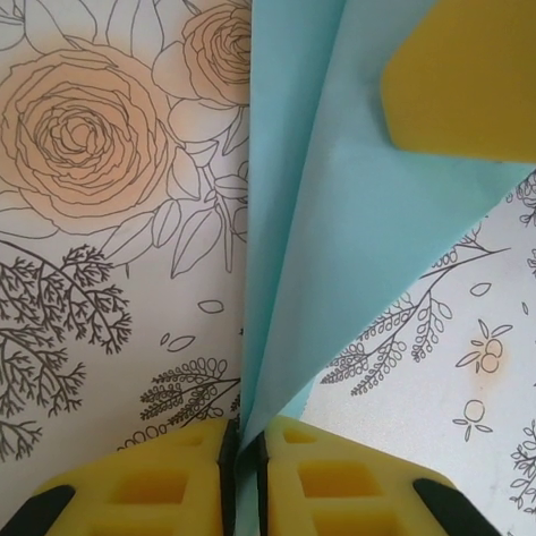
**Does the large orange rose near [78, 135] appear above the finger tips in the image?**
yes

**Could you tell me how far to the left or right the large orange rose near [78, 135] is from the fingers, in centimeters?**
3.6 cm left

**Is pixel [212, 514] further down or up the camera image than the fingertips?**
down

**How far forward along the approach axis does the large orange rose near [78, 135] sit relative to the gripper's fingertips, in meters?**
0.029 m

